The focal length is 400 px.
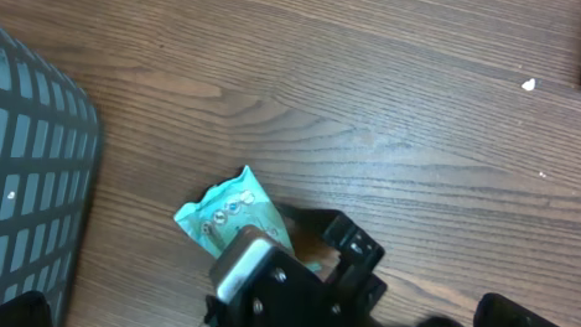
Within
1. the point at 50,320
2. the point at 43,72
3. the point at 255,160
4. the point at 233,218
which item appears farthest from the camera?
the point at 255,160

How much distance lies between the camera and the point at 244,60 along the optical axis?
388 mm

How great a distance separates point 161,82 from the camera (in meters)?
0.385

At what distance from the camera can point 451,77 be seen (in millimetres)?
395

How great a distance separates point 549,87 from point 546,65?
0.069 feet

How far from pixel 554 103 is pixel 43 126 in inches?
17.22

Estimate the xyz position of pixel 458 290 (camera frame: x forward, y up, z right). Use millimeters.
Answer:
(392, -121, 159)

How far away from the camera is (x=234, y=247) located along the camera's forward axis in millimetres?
226

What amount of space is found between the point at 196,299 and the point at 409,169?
0.240 metres

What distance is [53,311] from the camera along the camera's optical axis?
0.286ft

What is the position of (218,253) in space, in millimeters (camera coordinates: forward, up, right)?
(354, -80, -65)

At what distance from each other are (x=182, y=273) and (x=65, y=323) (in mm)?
131

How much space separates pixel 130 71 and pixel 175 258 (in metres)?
0.188

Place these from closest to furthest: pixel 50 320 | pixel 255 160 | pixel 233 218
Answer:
pixel 50 320, pixel 233 218, pixel 255 160

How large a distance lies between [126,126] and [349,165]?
0.720 ft

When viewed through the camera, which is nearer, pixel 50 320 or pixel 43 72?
pixel 50 320

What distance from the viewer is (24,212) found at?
0.823ft

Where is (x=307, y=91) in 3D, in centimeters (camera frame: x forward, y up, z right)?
(39.0, 6.9, 1.6)

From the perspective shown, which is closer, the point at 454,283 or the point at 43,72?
the point at 43,72

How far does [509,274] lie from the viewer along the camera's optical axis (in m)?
0.394

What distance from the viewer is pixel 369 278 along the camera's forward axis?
0.898 feet

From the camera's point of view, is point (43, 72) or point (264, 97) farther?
point (264, 97)

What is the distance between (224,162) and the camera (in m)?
0.385
